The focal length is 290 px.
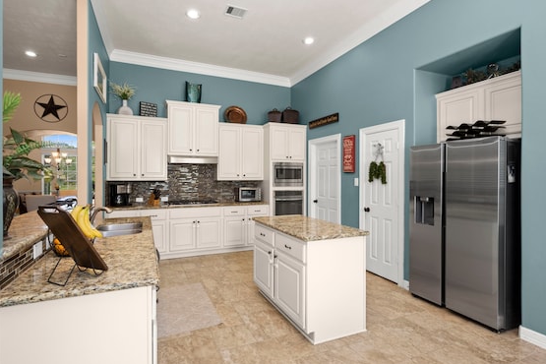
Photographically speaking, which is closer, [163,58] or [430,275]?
[430,275]

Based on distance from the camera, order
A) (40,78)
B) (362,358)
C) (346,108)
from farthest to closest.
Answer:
1. (40,78)
2. (346,108)
3. (362,358)

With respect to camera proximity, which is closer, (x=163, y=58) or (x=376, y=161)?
(x=376, y=161)

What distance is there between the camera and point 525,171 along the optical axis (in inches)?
93.4

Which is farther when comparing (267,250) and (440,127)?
(440,127)

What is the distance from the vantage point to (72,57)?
4593mm

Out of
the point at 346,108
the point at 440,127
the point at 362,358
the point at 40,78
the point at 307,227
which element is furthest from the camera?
the point at 40,78

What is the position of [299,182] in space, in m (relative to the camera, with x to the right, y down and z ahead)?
(0.50, 0.01, 5.44)

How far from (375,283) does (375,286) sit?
103 mm

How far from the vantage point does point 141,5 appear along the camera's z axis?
3341 millimetres

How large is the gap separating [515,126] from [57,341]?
3744 mm

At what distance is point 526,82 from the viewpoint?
2.36m

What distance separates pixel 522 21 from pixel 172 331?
3911 millimetres

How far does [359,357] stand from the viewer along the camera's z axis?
2126 mm

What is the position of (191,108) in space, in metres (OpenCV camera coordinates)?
(-1.40, -1.25, 4.79)

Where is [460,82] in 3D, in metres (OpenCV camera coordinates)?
(2.17, -1.16, 3.36)

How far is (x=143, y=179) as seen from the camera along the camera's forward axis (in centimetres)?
457

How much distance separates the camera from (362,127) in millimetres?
4081

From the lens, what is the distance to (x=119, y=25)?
3.76 m

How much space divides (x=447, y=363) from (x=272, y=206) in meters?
3.52

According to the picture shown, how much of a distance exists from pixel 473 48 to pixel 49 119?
22.5 feet

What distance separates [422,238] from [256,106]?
392 centimetres

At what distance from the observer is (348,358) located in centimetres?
211
